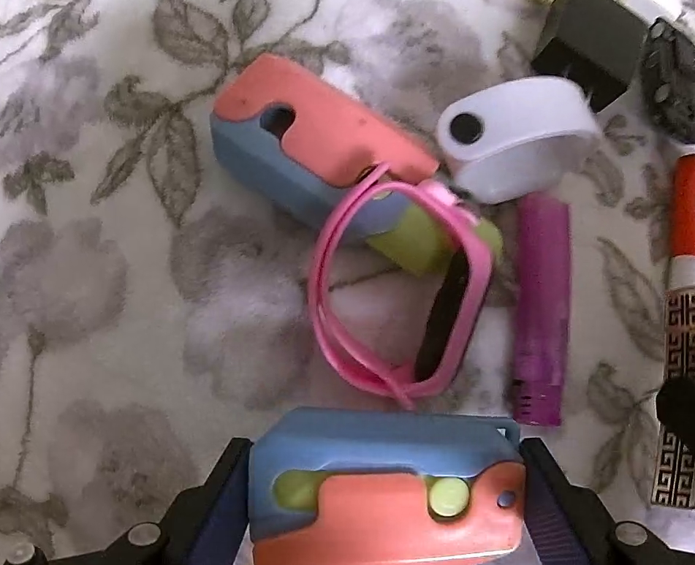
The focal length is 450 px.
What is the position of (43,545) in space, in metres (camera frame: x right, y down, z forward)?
(-0.114, 0.090, 0.115)

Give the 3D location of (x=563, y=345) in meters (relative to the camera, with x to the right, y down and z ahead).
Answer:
(0.072, 0.020, 0.136)

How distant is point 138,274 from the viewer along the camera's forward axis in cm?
13.6

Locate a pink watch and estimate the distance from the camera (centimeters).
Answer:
[403, 303], 14.3 centimeters

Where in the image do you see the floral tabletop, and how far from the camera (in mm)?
(20, 267), 133 mm

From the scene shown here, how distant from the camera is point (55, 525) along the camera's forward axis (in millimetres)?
117

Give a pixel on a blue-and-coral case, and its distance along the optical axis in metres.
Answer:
(385, 497), 0.093 metres

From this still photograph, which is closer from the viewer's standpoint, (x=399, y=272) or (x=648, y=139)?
(x=399, y=272)

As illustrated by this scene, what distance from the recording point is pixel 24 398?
0.409 feet

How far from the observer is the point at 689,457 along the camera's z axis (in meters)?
0.108

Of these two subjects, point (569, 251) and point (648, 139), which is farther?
point (648, 139)

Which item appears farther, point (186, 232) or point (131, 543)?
point (186, 232)

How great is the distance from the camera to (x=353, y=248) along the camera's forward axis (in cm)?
14.5

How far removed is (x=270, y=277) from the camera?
0.140 m

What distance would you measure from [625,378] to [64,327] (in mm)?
205

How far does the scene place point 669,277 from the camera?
0.156m

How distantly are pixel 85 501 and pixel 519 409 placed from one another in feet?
0.497

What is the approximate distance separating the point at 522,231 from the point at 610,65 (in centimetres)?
8.3

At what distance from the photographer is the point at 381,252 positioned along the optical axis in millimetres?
138

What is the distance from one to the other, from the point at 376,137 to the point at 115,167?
0.301 feet
